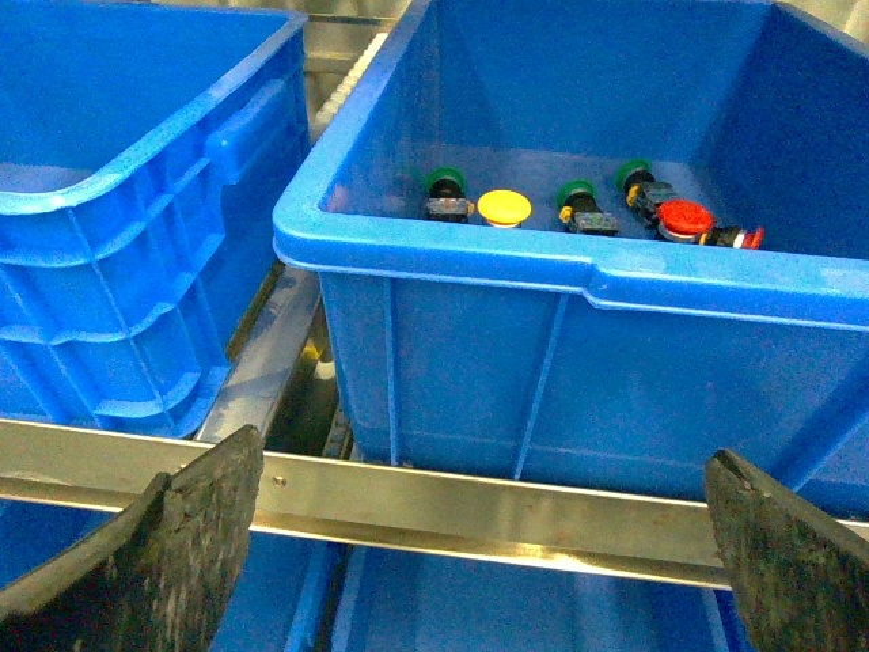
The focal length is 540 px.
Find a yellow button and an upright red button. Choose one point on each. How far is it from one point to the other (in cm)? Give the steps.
Yellow button: at (503, 205), depth: about 45.4 cm
Upright red button: at (685, 220), depth: about 47.1 cm
Difference in the image plane: about 16.2 cm
Depth difference = 47.1 - 45.4 = 1.7 cm
Total distance = sqrt(difference in the image plane^2 + depth difference^2) = sqrt(16.2^2 + 1.7^2) = 16.3 cm
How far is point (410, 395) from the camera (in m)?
0.258
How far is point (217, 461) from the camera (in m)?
0.089
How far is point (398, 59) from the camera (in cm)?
34.6
